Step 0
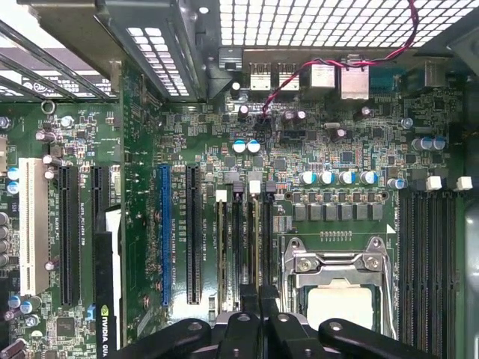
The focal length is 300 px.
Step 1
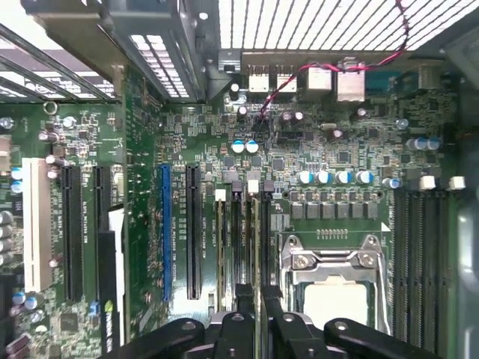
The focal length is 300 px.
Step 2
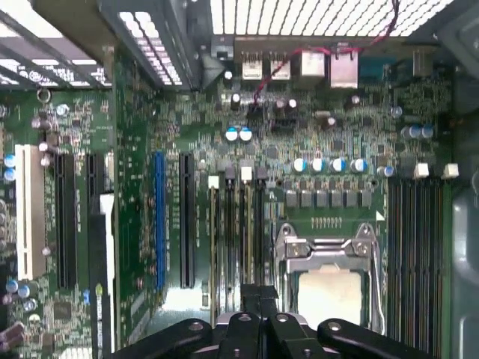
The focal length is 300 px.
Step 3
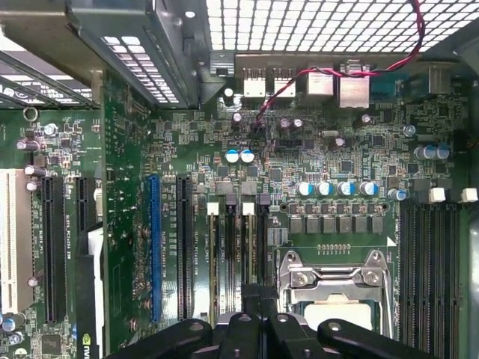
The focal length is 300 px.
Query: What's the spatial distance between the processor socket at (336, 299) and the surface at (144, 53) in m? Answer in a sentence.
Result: The surface at (144, 53) lies at a distance from the processor socket at (336, 299) of about 0.174 metres.
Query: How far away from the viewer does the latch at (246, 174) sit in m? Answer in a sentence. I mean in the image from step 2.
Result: Along the camera's viewing axis, the latch at (246, 174) is 0.185 metres out.
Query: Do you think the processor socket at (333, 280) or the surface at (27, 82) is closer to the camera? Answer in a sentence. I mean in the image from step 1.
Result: Between the processor socket at (333, 280) and the surface at (27, 82), the lens is nearest to the surface at (27, 82).
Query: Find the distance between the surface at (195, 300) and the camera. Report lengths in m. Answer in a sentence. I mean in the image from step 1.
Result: The distance between the lens and the surface at (195, 300) is 0.204 metres.
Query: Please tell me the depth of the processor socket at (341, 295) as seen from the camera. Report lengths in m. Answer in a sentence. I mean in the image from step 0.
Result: The picture puts the processor socket at (341, 295) at a depth of 0.194 metres.
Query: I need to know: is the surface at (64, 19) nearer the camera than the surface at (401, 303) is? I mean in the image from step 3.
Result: Yes
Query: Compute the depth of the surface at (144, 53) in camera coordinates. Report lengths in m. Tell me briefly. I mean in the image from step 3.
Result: The surface at (144, 53) is at a depth of 0.104 metres.
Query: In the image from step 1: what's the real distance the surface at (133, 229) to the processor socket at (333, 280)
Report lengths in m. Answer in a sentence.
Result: The distance separating the surface at (133, 229) and the processor socket at (333, 280) is roughly 0.138 metres.
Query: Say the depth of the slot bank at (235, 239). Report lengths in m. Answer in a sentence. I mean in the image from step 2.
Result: The camera is separated from the slot bank at (235, 239) by 0.202 metres.
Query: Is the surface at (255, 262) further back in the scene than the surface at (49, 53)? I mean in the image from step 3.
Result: Yes
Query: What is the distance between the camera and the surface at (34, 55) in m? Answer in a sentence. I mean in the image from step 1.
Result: Measured from the camera, the surface at (34, 55) is 0.124 metres away.
